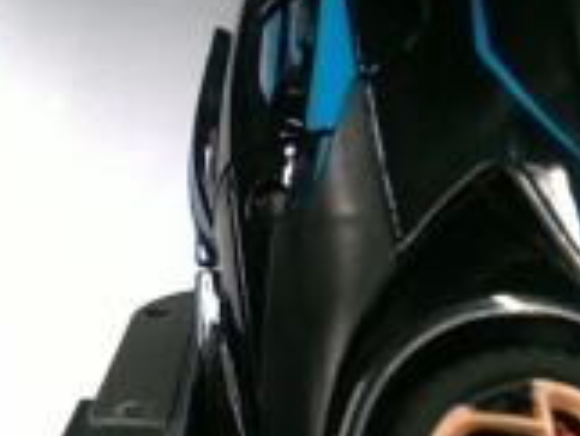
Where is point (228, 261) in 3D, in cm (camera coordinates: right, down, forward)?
(-0.7, 0.5, 8.6)

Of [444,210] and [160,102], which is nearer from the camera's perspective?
[444,210]

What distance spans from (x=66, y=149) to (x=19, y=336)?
36 millimetres

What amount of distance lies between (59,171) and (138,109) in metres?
0.019

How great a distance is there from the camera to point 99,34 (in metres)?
0.153

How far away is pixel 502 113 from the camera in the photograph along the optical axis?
7.7 centimetres

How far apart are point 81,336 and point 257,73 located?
2.29 inches

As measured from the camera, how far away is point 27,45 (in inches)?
5.95

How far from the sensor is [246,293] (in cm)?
8.3

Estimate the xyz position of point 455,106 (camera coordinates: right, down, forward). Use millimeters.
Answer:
(16, -11, 77)

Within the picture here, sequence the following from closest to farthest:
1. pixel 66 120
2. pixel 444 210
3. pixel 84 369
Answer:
1. pixel 444 210
2. pixel 84 369
3. pixel 66 120

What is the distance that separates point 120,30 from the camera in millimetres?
154

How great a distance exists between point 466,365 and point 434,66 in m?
0.030

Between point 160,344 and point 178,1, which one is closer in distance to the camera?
point 160,344

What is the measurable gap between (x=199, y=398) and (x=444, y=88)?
4.1cm

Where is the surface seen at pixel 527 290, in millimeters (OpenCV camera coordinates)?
(22, 7, 72)

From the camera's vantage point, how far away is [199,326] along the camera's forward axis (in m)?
0.090

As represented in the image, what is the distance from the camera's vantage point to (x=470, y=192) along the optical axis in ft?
0.244

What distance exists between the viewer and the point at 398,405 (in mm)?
66

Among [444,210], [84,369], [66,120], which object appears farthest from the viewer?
[66,120]

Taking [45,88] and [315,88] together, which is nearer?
[315,88]

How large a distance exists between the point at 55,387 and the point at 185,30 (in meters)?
0.073

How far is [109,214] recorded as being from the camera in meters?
0.135
